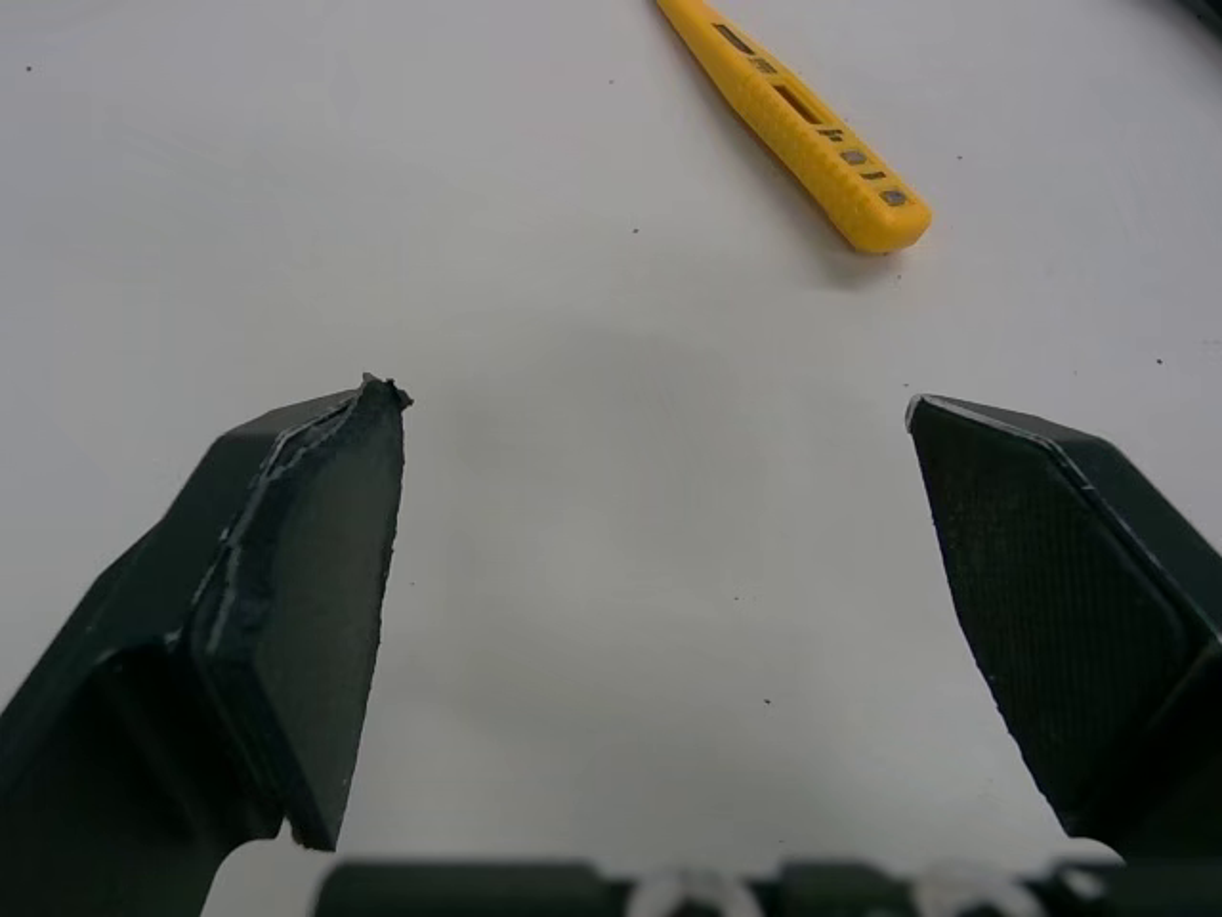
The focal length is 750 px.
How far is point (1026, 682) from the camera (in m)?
0.074
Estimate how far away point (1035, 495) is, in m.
0.072
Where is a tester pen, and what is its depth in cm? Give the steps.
Pixel: (802, 130)
Opposite edges: (762, 147), (814, 93)
Size in the image = √((814 − 762)² + (147 − 93)²) = 75 px
True size ≈ 1.8 cm
Depth = focal length × true size / size in the image = 750 × 1.8 / 75 = 18.0 cm
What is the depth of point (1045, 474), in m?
0.070
